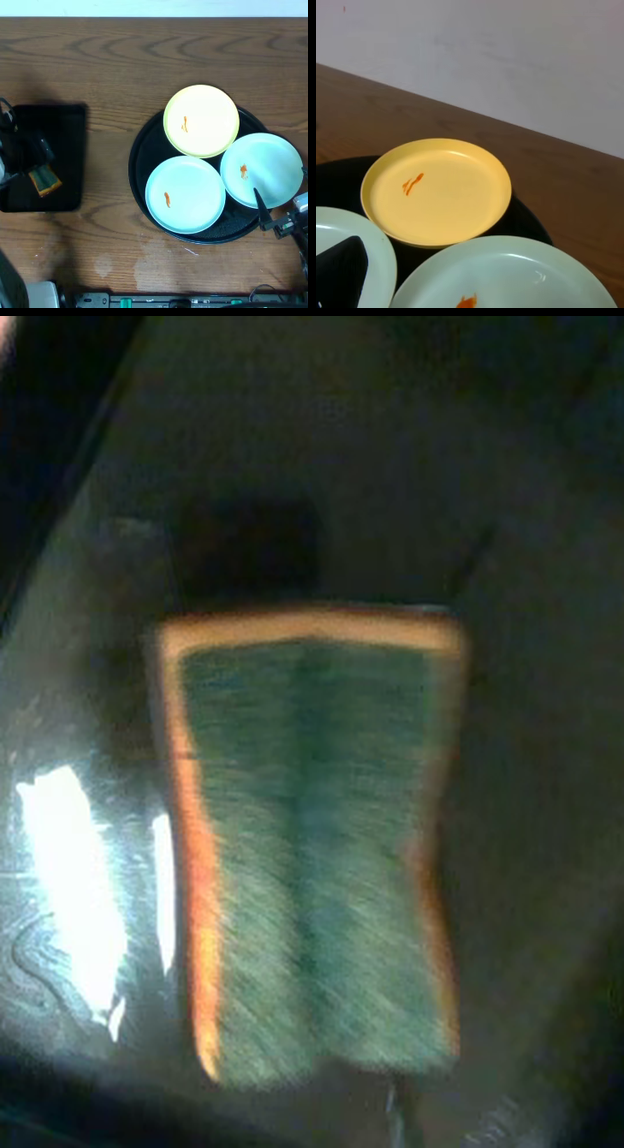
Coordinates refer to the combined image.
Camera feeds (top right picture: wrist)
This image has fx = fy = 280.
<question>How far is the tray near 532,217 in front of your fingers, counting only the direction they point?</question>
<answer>about 22.7 centimetres</answer>
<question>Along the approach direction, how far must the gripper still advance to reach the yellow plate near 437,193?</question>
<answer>about 22.9 centimetres</answer>
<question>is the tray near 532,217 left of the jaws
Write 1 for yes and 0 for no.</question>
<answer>0</answer>
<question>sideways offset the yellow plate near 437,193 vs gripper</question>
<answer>left 7.4 centimetres</answer>
